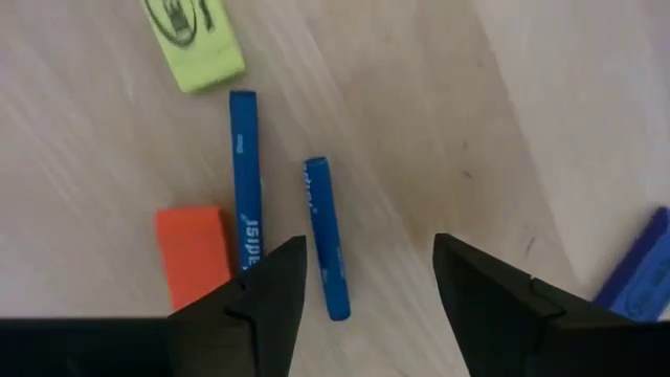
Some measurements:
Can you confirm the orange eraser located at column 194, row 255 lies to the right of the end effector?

No

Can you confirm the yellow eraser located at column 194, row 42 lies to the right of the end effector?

No

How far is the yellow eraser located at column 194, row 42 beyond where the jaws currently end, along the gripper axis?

1.0 centimeters

